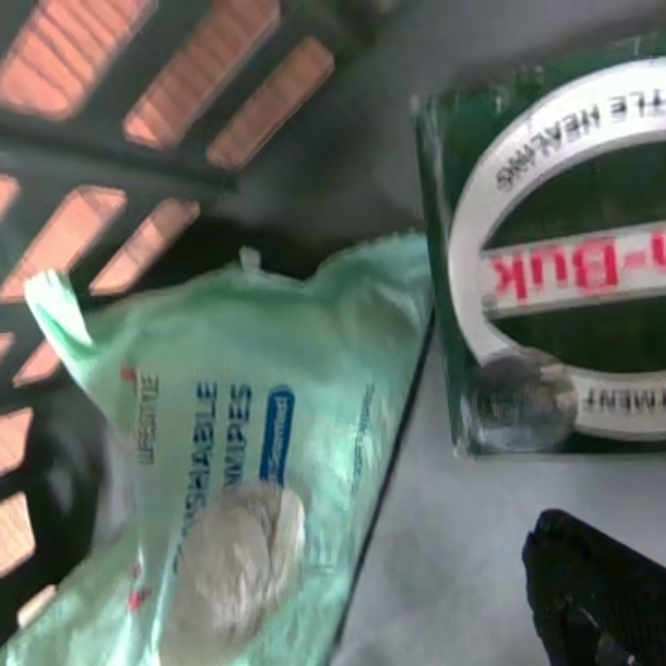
the dark green Zam-Buk box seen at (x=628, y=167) distance (gripper tips) (cm):
8.1
hand-frame displacement to the pale green wipes pack (cm):
left: 0.0 / up: 2.3 / forward: 1.6
